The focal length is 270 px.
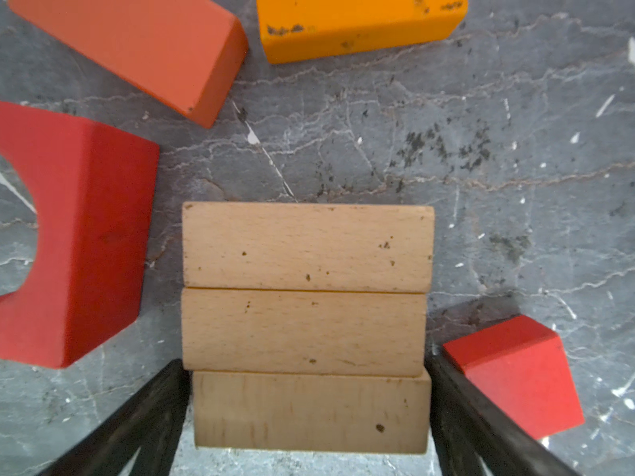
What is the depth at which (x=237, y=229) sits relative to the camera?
78mm

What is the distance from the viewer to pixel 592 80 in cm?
8.9

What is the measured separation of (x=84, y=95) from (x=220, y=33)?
5.5 centimetres

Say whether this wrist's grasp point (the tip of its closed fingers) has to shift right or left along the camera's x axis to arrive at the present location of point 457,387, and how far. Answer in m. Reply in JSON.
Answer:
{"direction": "right", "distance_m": 0.045}

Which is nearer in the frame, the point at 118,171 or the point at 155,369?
the point at 118,171

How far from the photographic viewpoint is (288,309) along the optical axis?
0.267 feet

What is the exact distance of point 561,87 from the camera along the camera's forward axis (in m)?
0.09

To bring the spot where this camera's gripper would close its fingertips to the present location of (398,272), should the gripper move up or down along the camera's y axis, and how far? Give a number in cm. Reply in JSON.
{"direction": "up", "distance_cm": 3.7}

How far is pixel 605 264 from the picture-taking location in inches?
3.83

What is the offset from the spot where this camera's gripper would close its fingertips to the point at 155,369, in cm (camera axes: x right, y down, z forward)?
(-5.5, -0.1, 0.3)

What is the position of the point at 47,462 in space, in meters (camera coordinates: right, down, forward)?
(-0.106, 0.082, 0.103)

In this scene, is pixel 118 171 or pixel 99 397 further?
pixel 99 397

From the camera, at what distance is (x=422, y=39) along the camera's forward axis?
0.08 metres

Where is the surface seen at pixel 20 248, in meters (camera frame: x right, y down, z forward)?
(-0.108, 0.004, 0.092)

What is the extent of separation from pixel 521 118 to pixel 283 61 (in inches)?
3.18

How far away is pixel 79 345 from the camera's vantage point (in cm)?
7.1

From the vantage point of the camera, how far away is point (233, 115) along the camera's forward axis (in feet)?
0.29

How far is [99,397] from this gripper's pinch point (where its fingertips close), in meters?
0.08

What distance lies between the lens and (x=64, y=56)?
8.3 cm

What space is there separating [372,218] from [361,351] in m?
0.04

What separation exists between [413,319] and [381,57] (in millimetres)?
79

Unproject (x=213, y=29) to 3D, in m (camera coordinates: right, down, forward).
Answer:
(-0.029, -0.054, 0.070)

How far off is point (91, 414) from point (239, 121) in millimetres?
117

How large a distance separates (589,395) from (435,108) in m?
0.11
